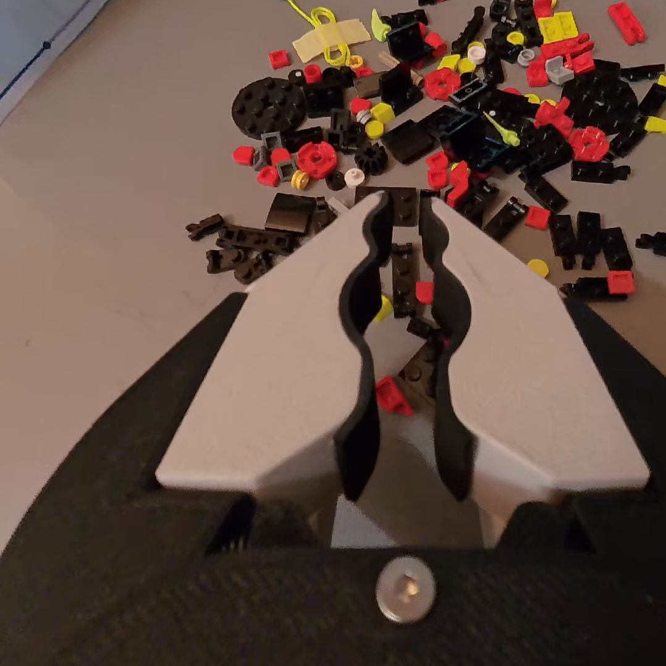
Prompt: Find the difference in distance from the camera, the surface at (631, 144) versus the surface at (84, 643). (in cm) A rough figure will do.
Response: 12 centimeters

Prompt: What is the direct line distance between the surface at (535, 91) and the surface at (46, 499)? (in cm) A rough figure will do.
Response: 21 centimeters

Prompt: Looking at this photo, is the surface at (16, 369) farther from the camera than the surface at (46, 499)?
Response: yes

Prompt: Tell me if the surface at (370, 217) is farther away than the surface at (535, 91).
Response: no

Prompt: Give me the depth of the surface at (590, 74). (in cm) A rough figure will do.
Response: 18 centimeters

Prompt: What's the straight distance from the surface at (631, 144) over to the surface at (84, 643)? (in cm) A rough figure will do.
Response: 21 centimeters

